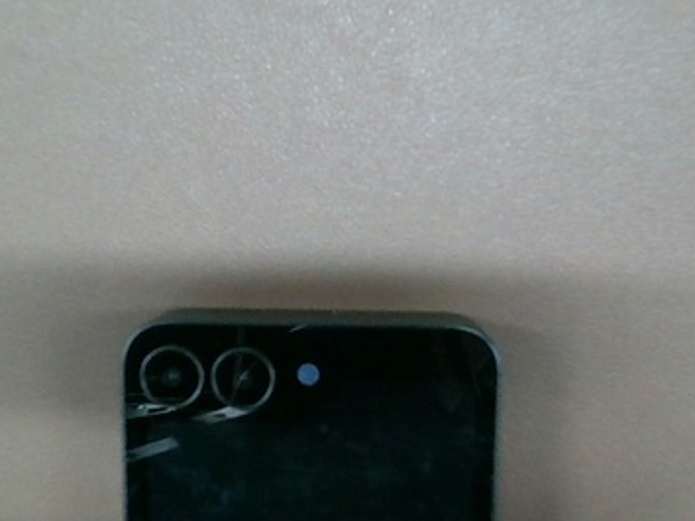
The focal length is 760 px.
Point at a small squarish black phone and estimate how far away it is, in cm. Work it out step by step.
Location: (309, 453)
Opposite edges: (127, 518), (492, 520)
Apparent size = √((492 − 127)² + (520 − 518)²) = 365 px
Physical size ≈ 6.7 cm
Depth = focal length × physical size ÷ apparent size = 760 × 6.7 ÷ 365 = 14.0 cm
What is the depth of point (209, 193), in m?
0.15
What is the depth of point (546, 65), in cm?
14.7
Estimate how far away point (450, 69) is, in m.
0.15
